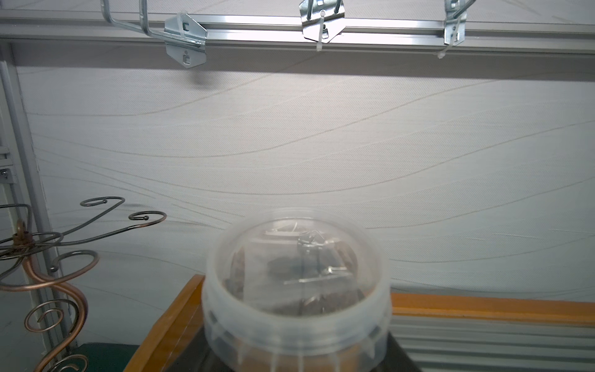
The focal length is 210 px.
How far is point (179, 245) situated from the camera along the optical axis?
1.388 ft

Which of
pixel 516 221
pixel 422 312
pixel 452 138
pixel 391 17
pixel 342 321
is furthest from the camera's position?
pixel 516 221

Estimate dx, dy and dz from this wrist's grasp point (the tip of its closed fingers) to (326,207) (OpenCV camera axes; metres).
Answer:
(0.062, -0.001, 0.302)

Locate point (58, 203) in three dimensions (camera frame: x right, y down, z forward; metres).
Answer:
(-0.461, 0.043, 0.407)

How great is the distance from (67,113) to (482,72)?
2.322 feet

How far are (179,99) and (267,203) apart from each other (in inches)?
8.98

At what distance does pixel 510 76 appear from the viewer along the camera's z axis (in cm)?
33.9

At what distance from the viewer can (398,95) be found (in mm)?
348

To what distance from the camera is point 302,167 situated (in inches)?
14.97

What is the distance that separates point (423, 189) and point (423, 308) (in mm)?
248

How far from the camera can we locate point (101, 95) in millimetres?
357

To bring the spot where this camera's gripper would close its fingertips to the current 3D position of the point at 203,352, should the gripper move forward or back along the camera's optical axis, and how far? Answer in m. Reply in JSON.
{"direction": "back", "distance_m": 0.037}

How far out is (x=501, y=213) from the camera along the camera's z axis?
1.289ft

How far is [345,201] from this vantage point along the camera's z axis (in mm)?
394

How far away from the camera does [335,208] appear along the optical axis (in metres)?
0.398

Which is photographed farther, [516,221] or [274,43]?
[516,221]

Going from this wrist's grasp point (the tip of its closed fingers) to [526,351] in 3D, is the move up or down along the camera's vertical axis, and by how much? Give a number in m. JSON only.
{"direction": "down", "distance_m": 0.070}

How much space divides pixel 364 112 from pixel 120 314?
0.646m

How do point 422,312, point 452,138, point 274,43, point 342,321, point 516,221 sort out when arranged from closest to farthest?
point 342,321 < point 422,312 < point 274,43 < point 452,138 < point 516,221

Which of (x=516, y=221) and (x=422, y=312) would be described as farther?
(x=516, y=221)

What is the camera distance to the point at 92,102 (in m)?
0.360

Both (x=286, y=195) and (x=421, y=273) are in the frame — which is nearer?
(x=286, y=195)

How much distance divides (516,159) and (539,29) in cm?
19.4

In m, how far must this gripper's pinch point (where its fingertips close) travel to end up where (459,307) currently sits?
0.190

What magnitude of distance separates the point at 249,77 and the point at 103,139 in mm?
285

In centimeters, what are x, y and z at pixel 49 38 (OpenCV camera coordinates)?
(-35.5, -19.2, 30.1)

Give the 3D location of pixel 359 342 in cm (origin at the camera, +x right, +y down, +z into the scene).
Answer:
(2.0, 4.7, 6.4)
